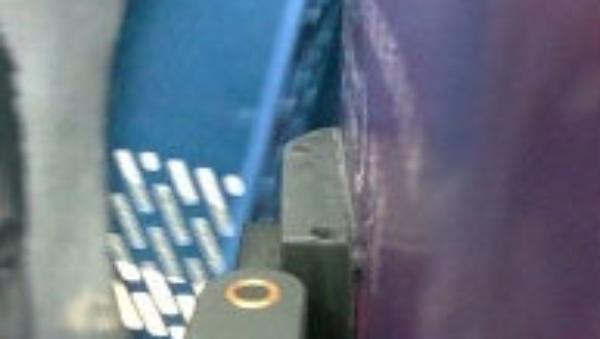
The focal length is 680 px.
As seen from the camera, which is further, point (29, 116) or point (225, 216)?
point (225, 216)

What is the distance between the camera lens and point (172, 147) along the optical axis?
24.2cm

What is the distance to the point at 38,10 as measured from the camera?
6.73 inches

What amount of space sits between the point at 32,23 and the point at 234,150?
88mm

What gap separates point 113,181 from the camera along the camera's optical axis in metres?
0.252

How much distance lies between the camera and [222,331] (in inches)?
2.86

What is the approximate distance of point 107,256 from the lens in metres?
0.252

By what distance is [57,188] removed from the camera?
20.6cm

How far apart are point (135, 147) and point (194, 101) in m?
0.030

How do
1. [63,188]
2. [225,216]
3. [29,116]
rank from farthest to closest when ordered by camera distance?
1. [225,216]
2. [63,188]
3. [29,116]

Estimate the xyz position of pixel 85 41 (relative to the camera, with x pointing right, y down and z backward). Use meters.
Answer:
(-0.063, -0.037, -0.196)

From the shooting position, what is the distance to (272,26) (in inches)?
8.52

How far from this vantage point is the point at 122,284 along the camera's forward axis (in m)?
0.276

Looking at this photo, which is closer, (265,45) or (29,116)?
(29,116)

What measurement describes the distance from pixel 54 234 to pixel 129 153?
0.046m

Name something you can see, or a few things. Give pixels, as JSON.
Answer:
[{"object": "purple-covered magazine", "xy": [523, 160]}]

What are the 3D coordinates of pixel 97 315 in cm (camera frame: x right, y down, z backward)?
(-7.3, 5.3, -24.8)

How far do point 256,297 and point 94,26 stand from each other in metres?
0.141
